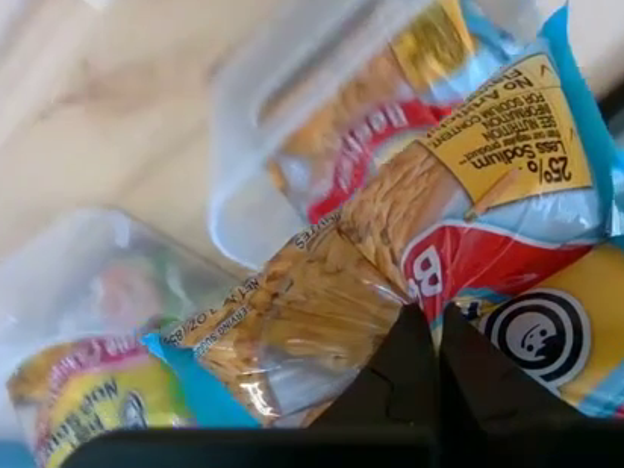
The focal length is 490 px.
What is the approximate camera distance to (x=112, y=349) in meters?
0.233

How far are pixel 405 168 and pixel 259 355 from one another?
0.060 m

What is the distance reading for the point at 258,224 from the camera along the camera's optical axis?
0.294 meters

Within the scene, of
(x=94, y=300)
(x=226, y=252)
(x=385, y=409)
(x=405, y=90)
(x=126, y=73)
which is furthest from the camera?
(x=226, y=252)

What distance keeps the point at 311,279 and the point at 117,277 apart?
154 mm

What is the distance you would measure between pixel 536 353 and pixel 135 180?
208 millimetres

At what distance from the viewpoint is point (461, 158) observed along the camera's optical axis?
0.111m

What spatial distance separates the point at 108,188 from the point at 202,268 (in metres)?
0.072

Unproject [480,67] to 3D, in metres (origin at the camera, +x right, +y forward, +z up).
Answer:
(0.063, 0.178, 0.062)

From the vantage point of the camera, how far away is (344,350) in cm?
11.6

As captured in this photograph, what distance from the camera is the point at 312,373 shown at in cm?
12.0

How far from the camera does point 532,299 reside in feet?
0.359

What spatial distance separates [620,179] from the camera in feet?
0.368

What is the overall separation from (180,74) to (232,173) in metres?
0.059

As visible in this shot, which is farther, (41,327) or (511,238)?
(41,327)

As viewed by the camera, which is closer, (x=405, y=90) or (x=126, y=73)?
(x=405, y=90)

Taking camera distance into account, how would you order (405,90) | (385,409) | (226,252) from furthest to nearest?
1. (226,252)
2. (405,90)
3. (385,409)

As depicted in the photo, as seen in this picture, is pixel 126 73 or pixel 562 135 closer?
pixel 562 135

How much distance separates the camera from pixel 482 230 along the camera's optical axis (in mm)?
104

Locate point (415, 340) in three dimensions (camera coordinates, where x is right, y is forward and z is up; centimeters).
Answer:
(1.8, 8.5, -1.9)

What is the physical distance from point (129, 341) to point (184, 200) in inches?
3.06

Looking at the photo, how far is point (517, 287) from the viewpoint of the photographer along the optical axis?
109 mm

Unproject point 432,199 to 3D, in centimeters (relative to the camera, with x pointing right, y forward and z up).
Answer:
(2.7, 11.0, 0.8)
